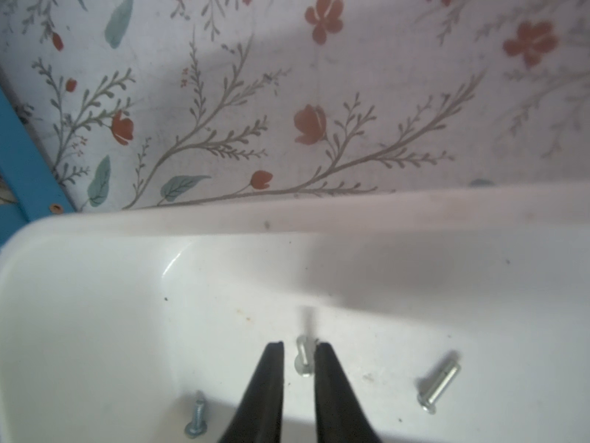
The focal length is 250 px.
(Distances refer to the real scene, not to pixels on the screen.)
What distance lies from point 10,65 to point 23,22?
0.086 feet

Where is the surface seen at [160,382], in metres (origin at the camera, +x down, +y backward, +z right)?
(0.084, -0.142, -0.076)

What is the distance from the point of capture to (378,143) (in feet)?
0.336

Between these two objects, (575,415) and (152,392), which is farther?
(152,392)

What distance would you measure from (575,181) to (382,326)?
86 millimetres

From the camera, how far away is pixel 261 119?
115mm

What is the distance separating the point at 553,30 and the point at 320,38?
0.266 feet

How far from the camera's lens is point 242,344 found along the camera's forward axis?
13.1 cm

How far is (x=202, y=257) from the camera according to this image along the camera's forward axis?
129 millimetres

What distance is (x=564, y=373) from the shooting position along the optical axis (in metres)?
0.093

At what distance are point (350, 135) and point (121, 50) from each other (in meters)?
0.129

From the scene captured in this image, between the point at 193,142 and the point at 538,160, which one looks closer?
the point at 538,160

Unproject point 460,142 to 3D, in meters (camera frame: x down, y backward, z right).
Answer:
(-0.028, -0.094, 0.064)

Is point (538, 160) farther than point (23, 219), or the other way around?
point (23, 219)

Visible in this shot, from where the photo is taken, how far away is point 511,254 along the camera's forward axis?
0.091 m

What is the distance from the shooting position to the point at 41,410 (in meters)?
0.093

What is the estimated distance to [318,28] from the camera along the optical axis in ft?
0.336
